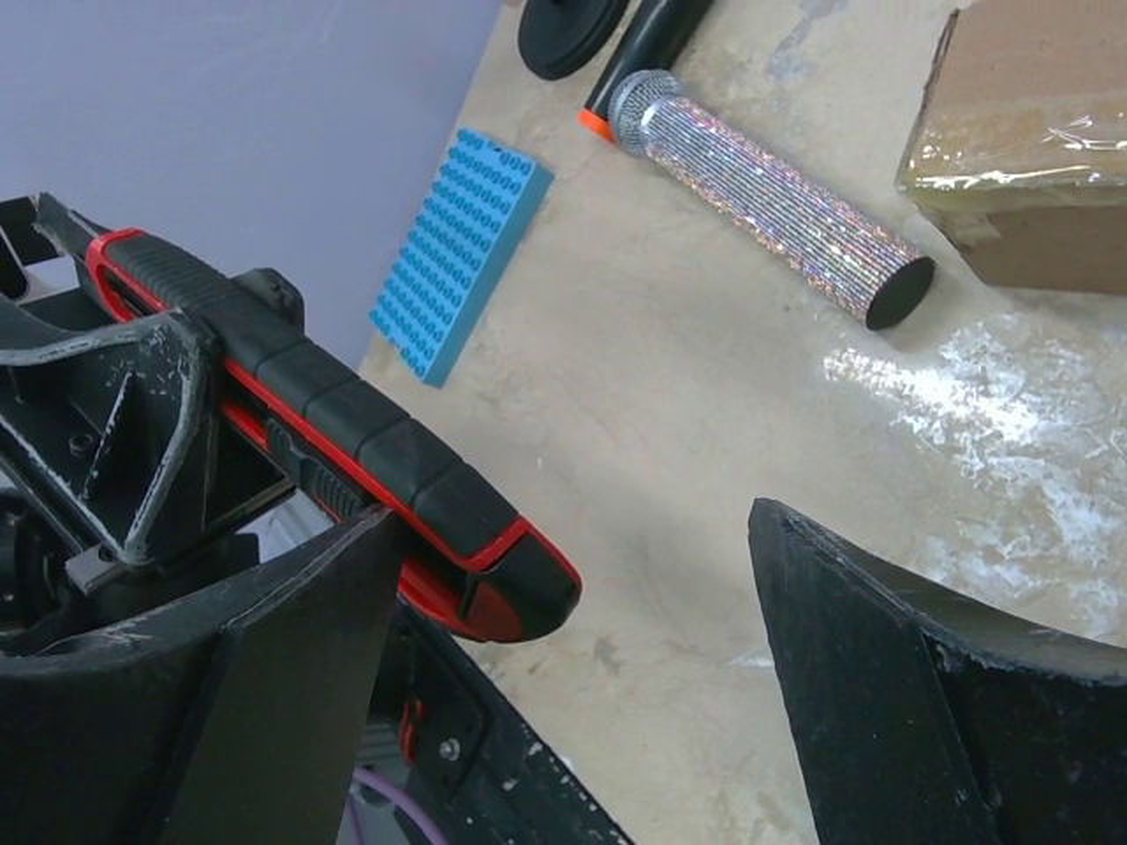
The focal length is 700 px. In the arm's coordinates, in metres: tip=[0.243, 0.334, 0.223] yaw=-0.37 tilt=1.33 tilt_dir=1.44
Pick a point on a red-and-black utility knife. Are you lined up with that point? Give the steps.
Red-and-black utility knife: pixel (353, 423)
Spot straight below the gripper: (570, 516)
Offset right in the picture ≈ -0.022 m
Offset up in the picture ≈ 0.016 m
Picture right, in the arm's axes = (cos(yaw), sin(yaw)) = (cos(-0.37), sin(-0.37)) = (0.932, -0.362)
Picture up, in the arm's axes = (-sin(yaw), cos(yaw)) = (0.362, 0.932)
Move = offset right × picture right + offset up × picture up = -0.022 × (0.932, -0.362) + 0.016 × (0.362, 0.932) = (-0.015, 0.023) m
New position = tip + move = (0.243, 0.334) + (-0.015, 0.023) = (0.228, 0.357) m
Distance to move = √((-0.015)² + 0.023²) = 0.027 m
Lined up (within 0.02 m)? 0.027 ≥ 0.02, so no
